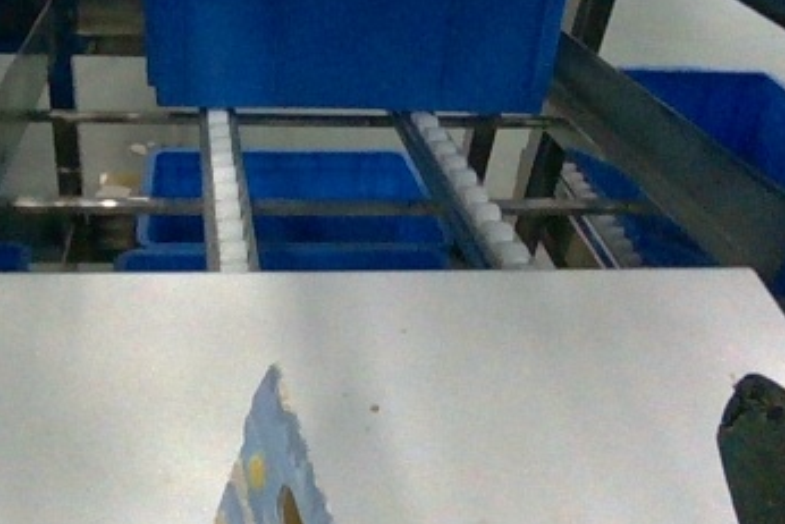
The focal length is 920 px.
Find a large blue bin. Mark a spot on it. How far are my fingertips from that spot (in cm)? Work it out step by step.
Where the fingertips would meet: at (349, 387), depth ≈ 10.1 cm
Large blue bin: at (448, 23), depth ≈ 95.7 cm
Ahead = object depth − fingertip depth = 95.7 − 10.1 = 85.6 cm
Right of the fingertips ≈ 17.9 cm
Down from the fingertips ≈ -18.8 cm
Total distance = √(ahead² + right² + down²) = √(85.6² + 17.9² + (-18.8)²) = 89.4 cm
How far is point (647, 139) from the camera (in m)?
0.934
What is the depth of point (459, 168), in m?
0.872
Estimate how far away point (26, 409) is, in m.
0.486
